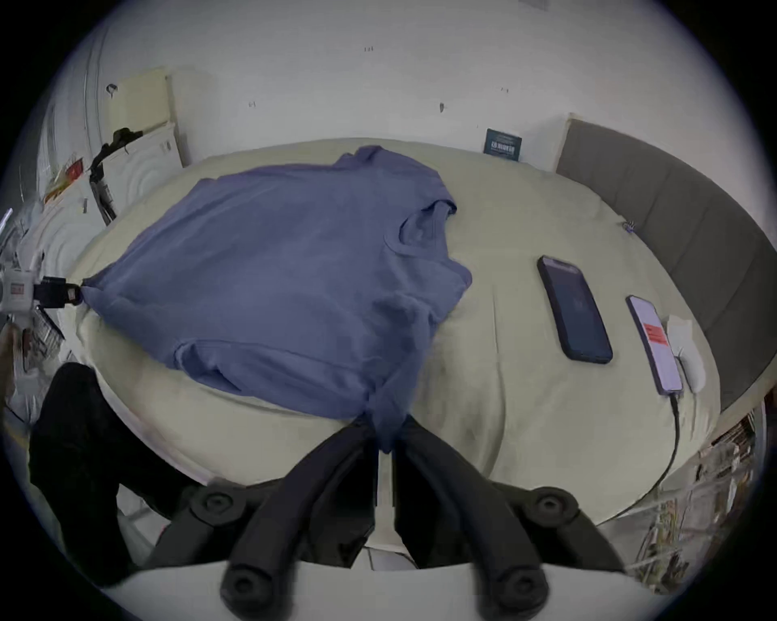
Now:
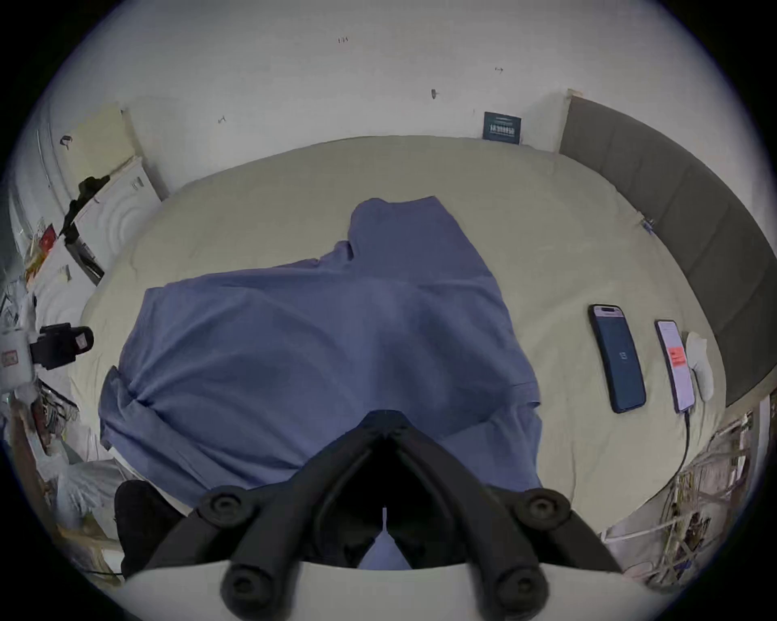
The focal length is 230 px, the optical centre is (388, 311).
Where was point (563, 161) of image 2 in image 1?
[555, 176]
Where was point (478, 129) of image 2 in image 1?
[480, 145]
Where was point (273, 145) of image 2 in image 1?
[293, 135]
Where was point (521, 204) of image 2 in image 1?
[488, 186]
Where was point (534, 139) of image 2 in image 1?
[533, 159]
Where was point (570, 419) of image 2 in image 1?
[498, 336]
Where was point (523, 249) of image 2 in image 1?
[475, 208]
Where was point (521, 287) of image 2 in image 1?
[461, 228]
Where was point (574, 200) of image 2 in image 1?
[550, 195]
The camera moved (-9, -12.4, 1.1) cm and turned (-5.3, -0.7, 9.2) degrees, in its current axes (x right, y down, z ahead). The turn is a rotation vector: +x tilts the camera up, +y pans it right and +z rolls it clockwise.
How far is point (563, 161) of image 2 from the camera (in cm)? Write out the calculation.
Match in image 1: (555, 176)
Lens distortion: too large to triangulate
Depth by eye ≈ 56.3 cm
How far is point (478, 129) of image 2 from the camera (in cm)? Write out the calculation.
Match in image 1: (480, 145)
Lens distortion: too large to triangulate
Depth by eye ≈ 75.0 cm
